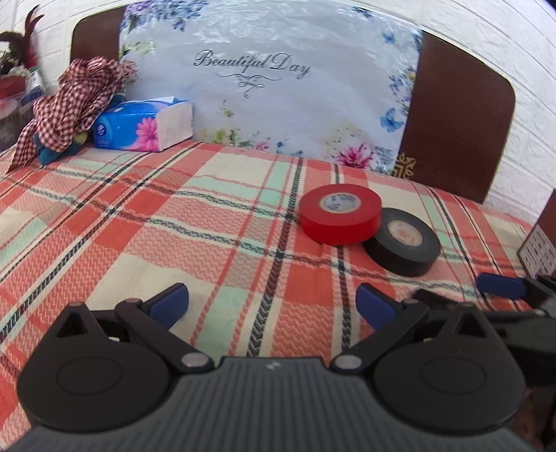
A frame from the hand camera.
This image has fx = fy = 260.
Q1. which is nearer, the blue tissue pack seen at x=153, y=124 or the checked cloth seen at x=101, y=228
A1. checked cloth

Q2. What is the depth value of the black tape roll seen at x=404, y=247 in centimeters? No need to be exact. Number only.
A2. 19

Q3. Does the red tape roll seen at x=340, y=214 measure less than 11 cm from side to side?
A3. yes

